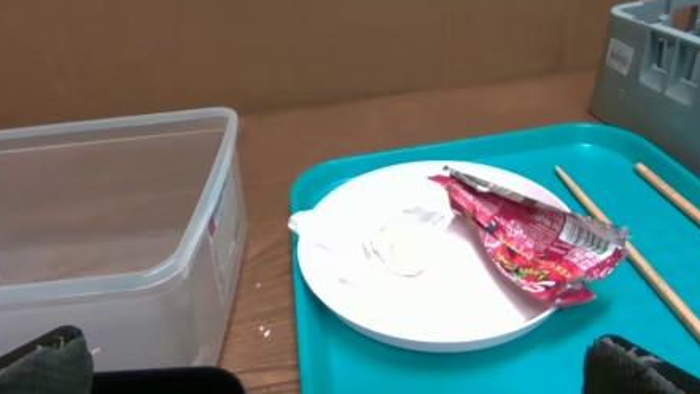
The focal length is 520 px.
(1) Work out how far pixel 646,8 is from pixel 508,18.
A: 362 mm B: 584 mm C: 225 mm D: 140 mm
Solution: D
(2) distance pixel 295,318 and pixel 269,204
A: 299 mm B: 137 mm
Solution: B
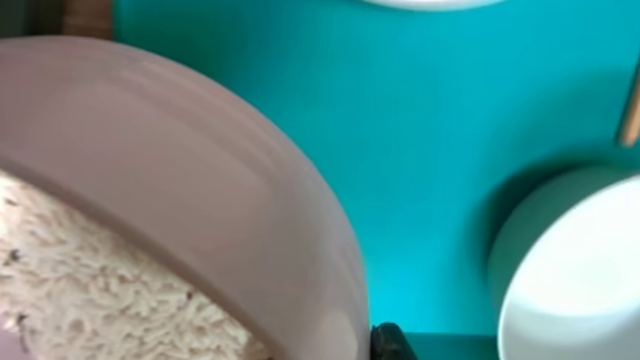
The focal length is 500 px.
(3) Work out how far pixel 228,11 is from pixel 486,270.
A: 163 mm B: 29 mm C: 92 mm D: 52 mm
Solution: A
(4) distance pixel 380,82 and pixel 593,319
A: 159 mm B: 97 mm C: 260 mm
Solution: A
